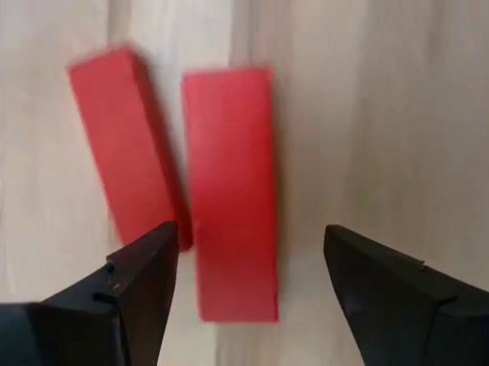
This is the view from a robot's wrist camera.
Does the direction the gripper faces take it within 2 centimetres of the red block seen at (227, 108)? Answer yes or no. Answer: no
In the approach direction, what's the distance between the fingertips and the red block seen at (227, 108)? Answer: Roughly 2.0 centimetres.
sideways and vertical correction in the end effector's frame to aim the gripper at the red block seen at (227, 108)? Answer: 0.9 centimetres to the left / 4.2 centimetres up.
